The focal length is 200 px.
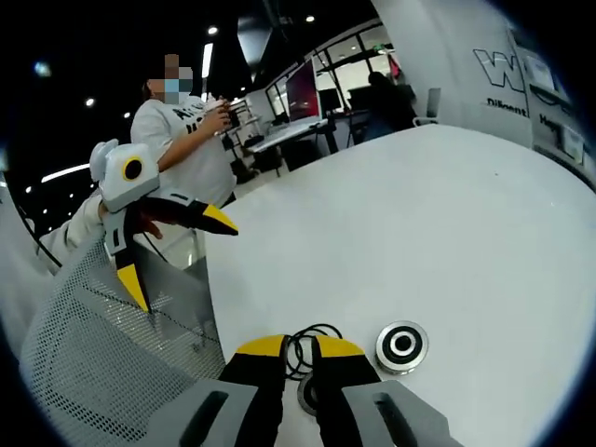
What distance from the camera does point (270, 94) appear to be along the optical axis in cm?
379.0

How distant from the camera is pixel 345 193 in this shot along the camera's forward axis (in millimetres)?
363

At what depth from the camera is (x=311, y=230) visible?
0.300 metres

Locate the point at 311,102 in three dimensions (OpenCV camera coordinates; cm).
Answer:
(3.8, -45.5, 55.3)

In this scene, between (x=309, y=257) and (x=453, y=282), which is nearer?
(x=453, y=282)

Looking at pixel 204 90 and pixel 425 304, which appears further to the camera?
pixel 204 90

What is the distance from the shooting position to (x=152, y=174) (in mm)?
171

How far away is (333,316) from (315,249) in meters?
0.106

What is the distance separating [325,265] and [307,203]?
0.172 m

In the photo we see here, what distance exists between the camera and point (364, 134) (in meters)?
1.742

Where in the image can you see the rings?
(304, 344)

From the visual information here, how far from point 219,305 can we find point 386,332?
199mm

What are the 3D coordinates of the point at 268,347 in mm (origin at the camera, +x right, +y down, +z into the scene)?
(-15, 53, 83)

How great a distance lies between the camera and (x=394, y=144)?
551mm

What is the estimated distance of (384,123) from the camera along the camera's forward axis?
5.291ft

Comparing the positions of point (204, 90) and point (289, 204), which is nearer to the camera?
point (289, 204)

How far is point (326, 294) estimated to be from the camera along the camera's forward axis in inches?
7.87

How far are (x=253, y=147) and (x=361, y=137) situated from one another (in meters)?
1.557
